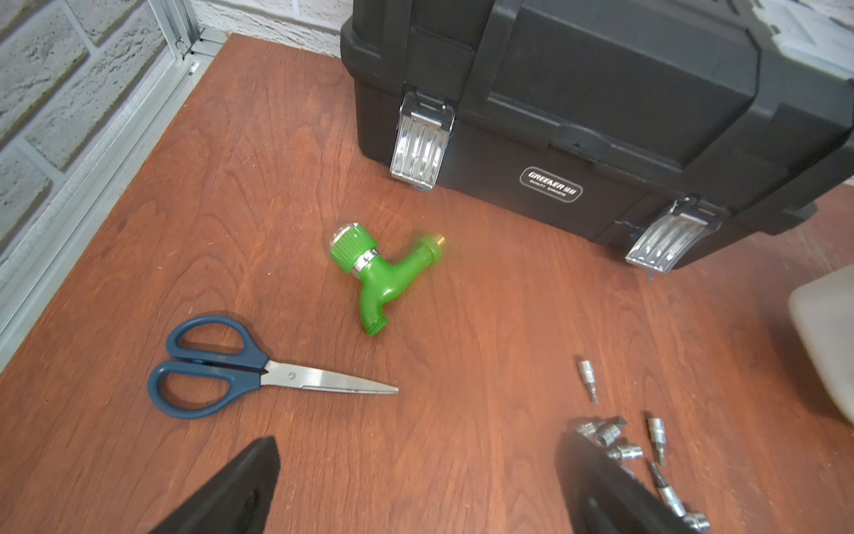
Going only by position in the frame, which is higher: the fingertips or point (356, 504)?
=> In the frame, the fingertips appear higher than point (356, 504).
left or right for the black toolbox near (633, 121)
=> Right!
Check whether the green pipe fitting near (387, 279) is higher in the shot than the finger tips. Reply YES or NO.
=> YES.
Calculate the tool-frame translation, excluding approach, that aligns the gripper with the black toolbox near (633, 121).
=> Move 16.1 cm to the right and 8.3 cm up.
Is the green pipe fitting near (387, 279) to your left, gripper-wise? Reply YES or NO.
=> YES
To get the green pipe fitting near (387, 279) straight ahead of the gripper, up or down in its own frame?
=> It's down.
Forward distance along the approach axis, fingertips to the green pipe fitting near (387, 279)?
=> Still 15.9 cm.
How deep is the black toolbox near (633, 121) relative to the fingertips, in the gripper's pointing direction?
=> The black toolbox near (633, 121) is 19.0 cm ahead.
